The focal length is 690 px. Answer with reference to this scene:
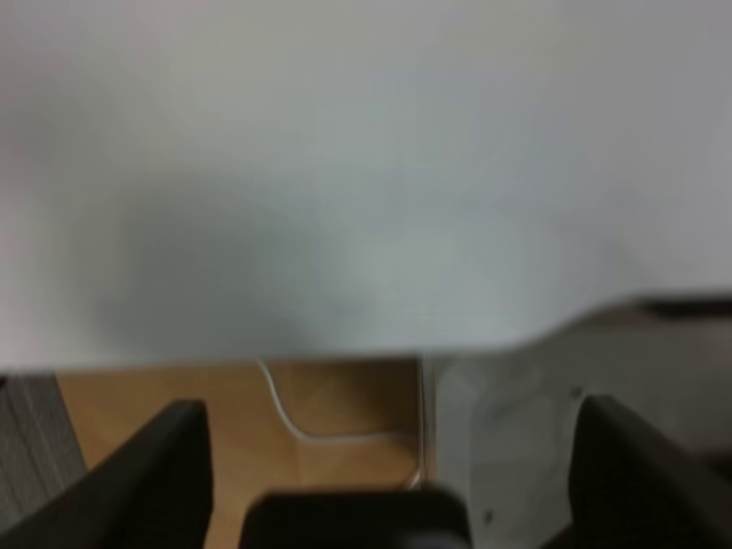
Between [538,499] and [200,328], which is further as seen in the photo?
[538,499]

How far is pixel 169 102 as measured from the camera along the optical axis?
0.811 feet

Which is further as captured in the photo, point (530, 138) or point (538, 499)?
point (538, 499)

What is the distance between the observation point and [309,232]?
281 mm

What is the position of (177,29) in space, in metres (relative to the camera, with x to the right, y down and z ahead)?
(-0.065, -0.084, 0.235)

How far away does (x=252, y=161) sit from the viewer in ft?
0.859

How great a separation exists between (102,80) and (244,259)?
0.085 meters

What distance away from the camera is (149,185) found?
0.269m

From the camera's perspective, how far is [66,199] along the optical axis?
272 millimetres

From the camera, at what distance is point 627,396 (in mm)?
487

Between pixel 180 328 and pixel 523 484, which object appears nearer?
pixel 180 328

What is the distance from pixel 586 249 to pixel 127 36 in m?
0.190

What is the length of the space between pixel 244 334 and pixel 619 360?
11.42 inches

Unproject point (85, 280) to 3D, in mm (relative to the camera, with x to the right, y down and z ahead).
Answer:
(-118, 1, 287)

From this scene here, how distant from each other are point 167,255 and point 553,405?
0.311 meters

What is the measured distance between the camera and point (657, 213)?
0.895ft

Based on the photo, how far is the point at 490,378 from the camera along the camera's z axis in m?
0.484

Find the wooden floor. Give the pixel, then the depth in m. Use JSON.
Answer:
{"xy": [343, 400], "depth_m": 0.557}
